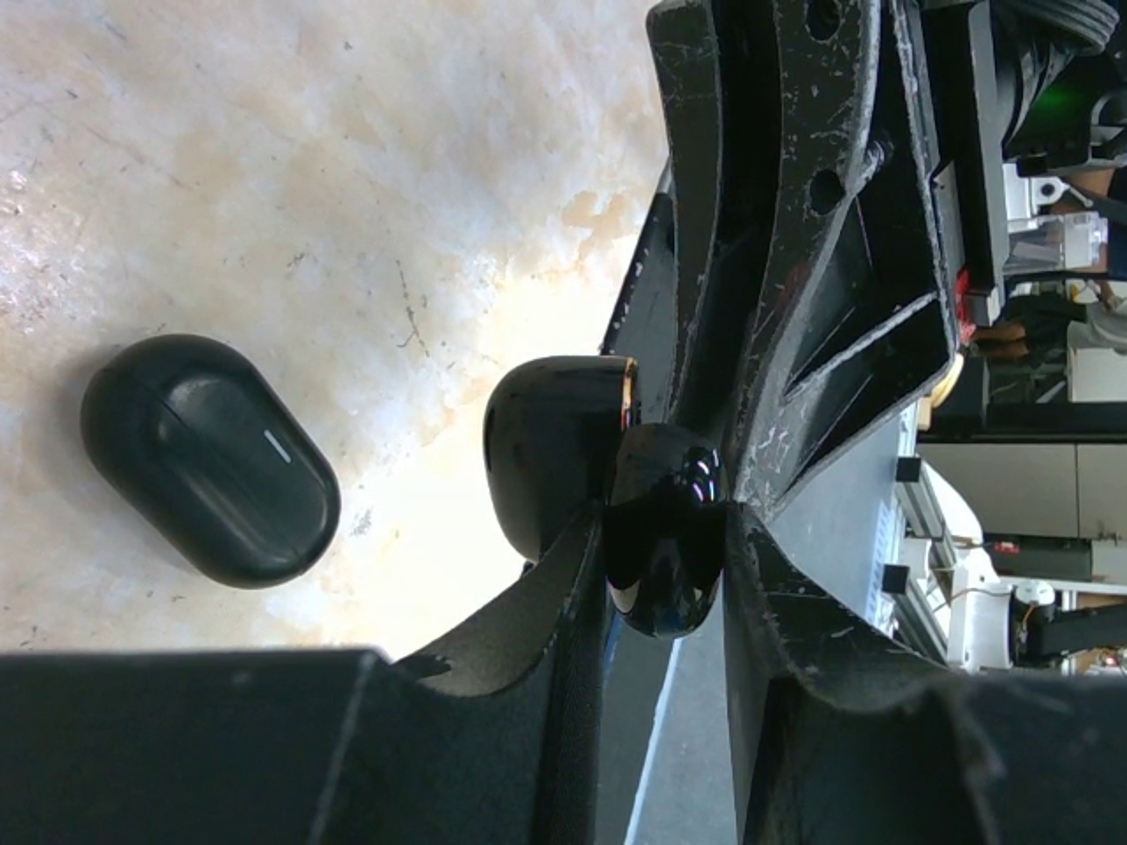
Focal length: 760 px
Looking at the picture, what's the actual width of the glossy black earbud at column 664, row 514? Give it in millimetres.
Around 20mm, I'd say.
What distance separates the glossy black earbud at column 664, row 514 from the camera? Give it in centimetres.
Depth: 12.7cm.
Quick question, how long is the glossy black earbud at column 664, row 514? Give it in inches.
1.5in.
